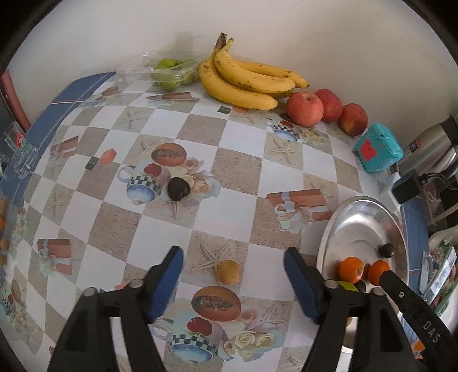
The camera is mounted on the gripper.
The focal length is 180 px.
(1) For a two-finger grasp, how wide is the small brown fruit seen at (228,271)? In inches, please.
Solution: 1.0 inches
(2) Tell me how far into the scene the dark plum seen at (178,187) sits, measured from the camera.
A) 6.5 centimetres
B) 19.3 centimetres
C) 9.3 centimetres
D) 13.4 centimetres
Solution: B
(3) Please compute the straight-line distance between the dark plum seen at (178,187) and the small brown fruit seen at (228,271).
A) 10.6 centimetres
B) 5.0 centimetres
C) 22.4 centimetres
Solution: A
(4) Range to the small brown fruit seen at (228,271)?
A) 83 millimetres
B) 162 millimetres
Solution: B
